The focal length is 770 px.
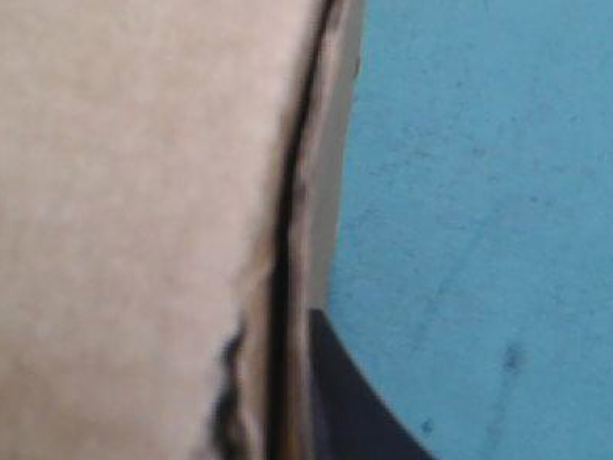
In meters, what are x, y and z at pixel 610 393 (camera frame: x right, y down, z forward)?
(0.103, 0.055, 0.277)

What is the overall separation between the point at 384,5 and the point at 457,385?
0.510ft

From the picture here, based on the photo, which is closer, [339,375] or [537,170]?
[339,375]

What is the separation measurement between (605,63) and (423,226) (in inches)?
4.08

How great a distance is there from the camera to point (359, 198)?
0.29 meters

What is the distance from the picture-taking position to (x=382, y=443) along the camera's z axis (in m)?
0.09

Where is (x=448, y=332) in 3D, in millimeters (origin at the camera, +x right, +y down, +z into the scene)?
(50, 36, 281)

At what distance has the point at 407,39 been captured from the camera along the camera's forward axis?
316mm

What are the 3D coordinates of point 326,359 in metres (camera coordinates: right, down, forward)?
(0.003, 0.017, 0.104)

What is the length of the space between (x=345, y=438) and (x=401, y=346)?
197mm

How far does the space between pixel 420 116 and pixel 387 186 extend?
0.03 m

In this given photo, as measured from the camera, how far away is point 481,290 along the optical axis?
28.6 cm

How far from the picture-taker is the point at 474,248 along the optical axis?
0.29 m

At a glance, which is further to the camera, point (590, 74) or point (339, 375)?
point (590, 74)

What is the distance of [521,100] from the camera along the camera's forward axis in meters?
0.31

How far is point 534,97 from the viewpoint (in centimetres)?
31.0

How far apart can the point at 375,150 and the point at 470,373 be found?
0.291 feet

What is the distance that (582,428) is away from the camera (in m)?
0.27

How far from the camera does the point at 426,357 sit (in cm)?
27.8

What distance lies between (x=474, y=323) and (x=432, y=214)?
0.04 meters

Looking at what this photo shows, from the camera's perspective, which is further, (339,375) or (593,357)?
(593,357)
